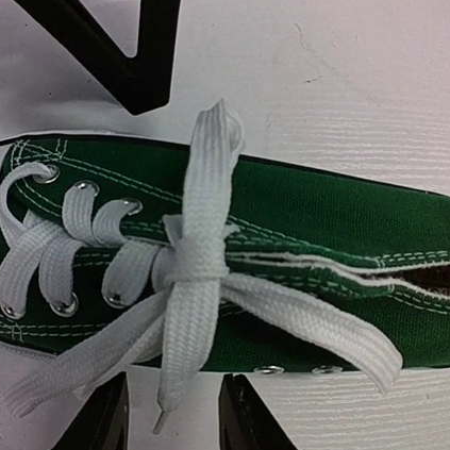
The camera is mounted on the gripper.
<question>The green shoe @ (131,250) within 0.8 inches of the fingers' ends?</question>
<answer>nope</answer>
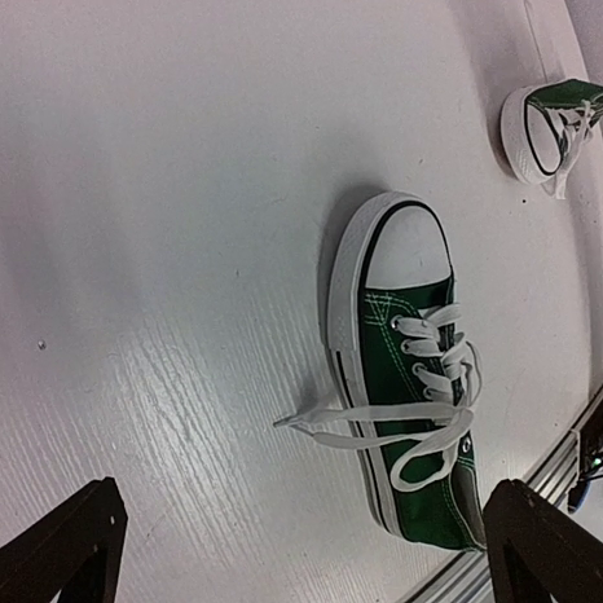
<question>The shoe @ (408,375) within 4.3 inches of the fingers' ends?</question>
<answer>nope</answer>
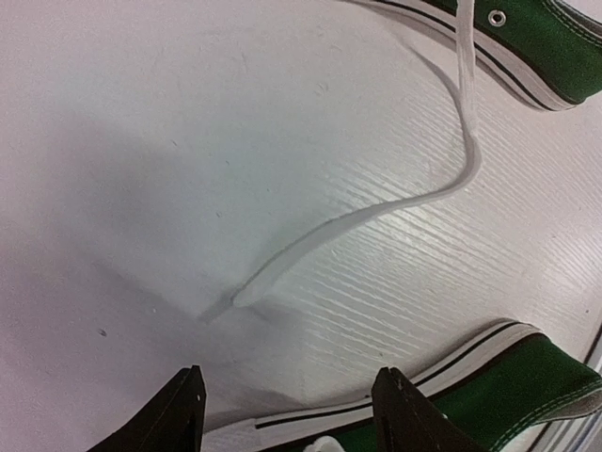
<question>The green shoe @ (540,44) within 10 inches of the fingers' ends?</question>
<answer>yep</answer>
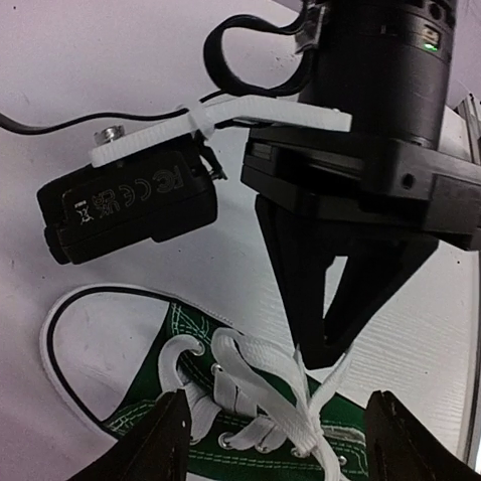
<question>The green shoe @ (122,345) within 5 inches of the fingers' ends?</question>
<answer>yep</answer>
